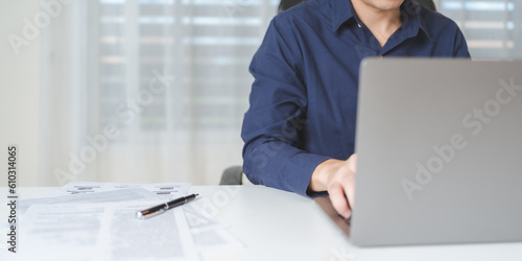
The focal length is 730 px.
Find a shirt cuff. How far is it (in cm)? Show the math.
Position in the image: (303, 172)
Edge pixels: (299, 193), (306, 153)
Size in pixels = √((306 − 299)² + (193 − 153)²) = 41 px
True size ≈ 7.8 cm
Distance from the camera = focal length × true size / size in pixels = 730 × 7.8 / 41 = 138.9 cm
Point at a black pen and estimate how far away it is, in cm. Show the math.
Position in the image: (164, 207)
Edge pixels: (136, 216), (198, 194)
Size in pixels = √((198 − 136)² + (216 − 194)²) = 66 px
True size ≈ 11.3 cm
Distance from the camera = focal length × true size / size in pixels = 730 × 11.3 / 66 = 125.0 cm
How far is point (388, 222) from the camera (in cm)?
107.7
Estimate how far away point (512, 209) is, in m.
1.10
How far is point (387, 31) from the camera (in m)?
1.83
